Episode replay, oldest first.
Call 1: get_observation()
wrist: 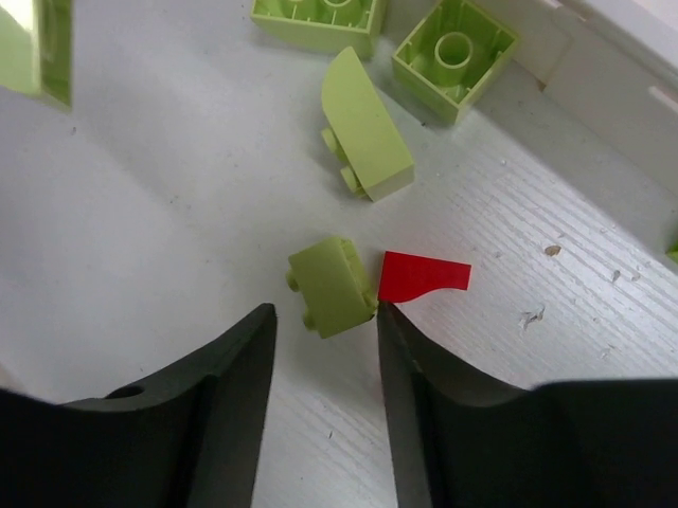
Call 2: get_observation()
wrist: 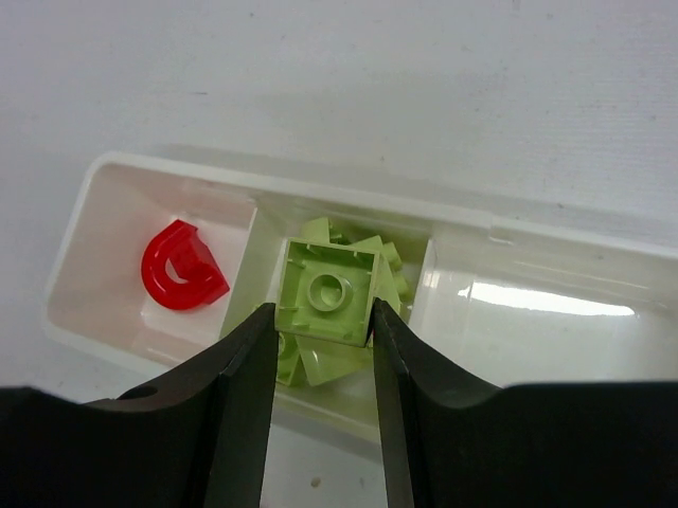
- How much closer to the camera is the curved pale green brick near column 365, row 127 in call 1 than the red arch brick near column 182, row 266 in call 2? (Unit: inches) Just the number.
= 3.5
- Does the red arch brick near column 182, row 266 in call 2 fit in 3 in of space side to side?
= yes
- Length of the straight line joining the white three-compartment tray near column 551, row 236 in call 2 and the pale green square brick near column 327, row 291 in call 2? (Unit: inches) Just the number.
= 3.3
